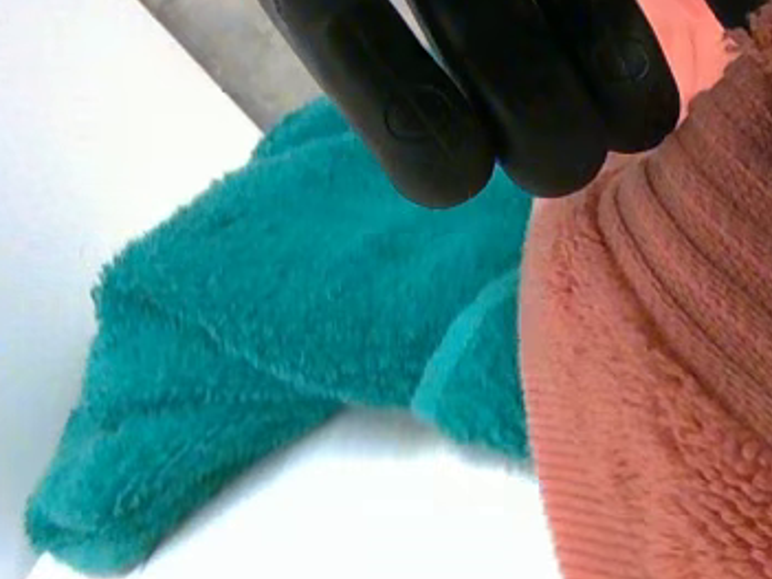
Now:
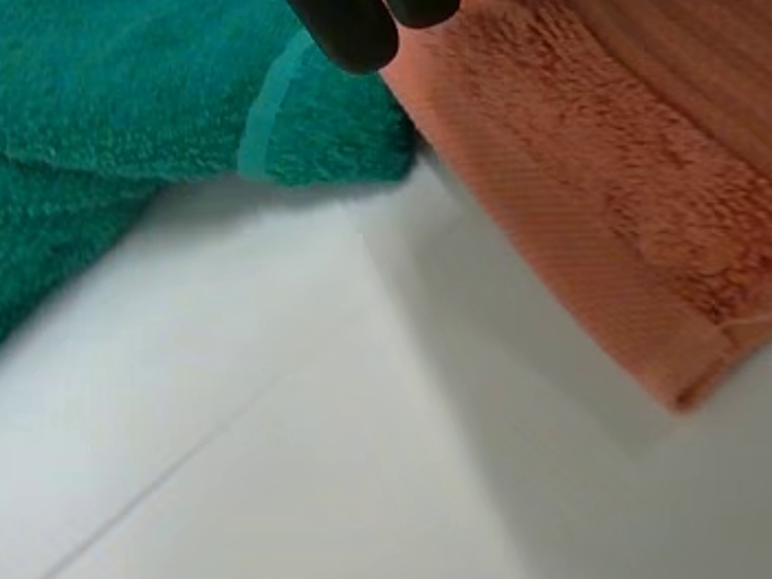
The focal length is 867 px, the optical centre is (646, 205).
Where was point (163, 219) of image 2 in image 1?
[355, 425]
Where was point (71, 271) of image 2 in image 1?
[275, 449]
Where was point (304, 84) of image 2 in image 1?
[478, 353]
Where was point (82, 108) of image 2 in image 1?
[288, 322]
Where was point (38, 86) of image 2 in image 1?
[264, 287]
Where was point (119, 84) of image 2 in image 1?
[326, 302]
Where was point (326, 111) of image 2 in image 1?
[493, 387]
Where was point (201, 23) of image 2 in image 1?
[421, 240]
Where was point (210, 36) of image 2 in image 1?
[421, 260]
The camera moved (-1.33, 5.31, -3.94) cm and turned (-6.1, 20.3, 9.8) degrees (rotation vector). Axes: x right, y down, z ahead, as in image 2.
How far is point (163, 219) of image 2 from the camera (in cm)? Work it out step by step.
Same point in image 1: (355, 425)
Lens distortion: small
With the camera's turn undone = (355, 425) rotated by (6.1, -20.3, -9.8) degrees = (10, 446)
Disparity in y = 446 − 219 = 227 px
Pixels from centre = 446 − 205 = 241 px
Depth = (focal length × move down − pixels from centre × move ahead) ÷ disparity = (867 × 5.31 − 241 × (-3.94)) ÷ 227 = (4603.77 − (-949.54)) ÷ 227 = 5553.31 ÷ 227 = 24.5 cm
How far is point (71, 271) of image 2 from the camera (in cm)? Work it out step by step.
Same point in image 1: (275, 449)
Lens distortion: small
With the camera's turn undone = (275, 449) rotated by (6.1, -20.3, -9.8) degrees = (-96, 500)
Disparity in y = 500 − 271 = 229 px
Pixels from centre = 500 − 205 = 295 px
Depth = (focal length × move down − pixels from centre × move ahead) ÷ disparity = (867 × 5.31 − 295 × (-3.94)) ÷ 229 = (4603.77 − (-1162.3)) ÷ 229 = 5766.07 ÷ 229 = 25.2 cm
